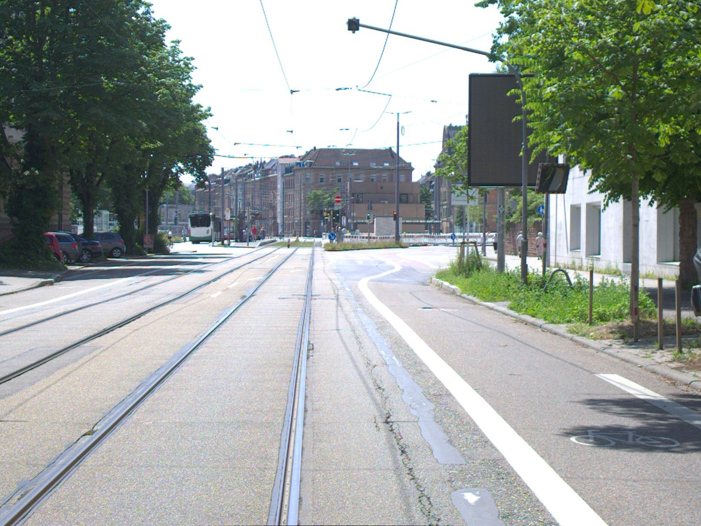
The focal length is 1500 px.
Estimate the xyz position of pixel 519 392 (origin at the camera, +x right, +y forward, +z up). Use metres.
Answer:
(1.65, 14.61, -1.25)

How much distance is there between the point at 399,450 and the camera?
1058 cm

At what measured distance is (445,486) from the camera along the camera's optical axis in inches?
361

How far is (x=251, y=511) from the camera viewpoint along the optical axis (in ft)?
27.4

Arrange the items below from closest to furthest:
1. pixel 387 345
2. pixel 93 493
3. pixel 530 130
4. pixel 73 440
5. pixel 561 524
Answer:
pixel 561 524, pixel 93 493, pixel 73 440, pixel 387 345, pixel 530 130

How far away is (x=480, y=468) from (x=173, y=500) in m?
2.22

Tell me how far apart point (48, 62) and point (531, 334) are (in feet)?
125

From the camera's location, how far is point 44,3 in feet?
186

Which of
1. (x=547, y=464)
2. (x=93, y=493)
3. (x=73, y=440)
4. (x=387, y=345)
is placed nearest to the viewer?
(x=93, y=493)

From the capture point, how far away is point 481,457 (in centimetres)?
1042

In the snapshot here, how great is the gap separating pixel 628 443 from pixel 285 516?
3.81 meters

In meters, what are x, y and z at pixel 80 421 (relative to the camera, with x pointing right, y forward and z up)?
(-2.18, 12.11, -1.27)

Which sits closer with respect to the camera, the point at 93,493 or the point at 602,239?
the point at 93,493

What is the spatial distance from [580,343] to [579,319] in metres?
3.37

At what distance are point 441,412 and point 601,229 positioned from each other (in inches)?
1876

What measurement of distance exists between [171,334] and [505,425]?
35.5ft

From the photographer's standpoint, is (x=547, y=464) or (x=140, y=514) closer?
(x=140, y=514)

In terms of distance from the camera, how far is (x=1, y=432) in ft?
37.3

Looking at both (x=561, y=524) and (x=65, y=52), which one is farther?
(x=65, y=52)

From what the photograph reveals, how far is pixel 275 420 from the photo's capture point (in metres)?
12.4

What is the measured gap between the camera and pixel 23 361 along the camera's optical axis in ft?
58.8

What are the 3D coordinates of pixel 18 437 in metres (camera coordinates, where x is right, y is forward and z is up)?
(-2.46, 11.09, -1.29)

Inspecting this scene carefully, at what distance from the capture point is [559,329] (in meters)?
24.8
